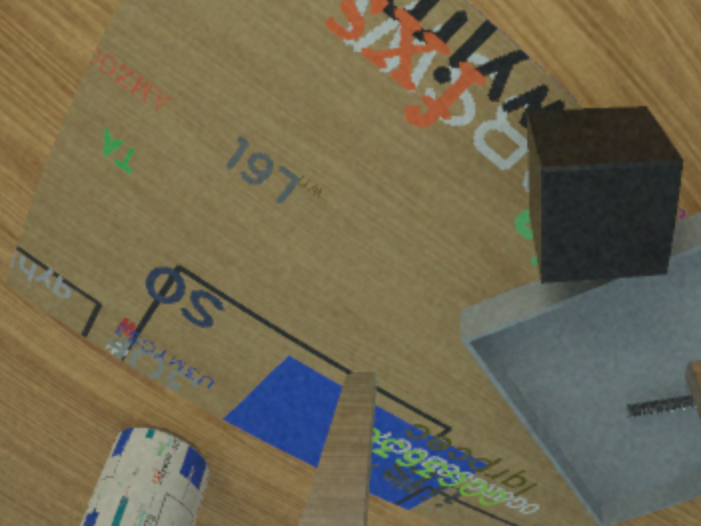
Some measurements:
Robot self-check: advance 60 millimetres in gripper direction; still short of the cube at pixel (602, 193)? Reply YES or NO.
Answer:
NO.
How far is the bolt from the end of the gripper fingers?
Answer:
Roughly 118 millimetres.
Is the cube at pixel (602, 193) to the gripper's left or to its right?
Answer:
Right.
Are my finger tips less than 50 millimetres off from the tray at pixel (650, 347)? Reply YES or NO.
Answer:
NO.
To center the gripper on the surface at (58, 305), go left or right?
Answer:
Left.
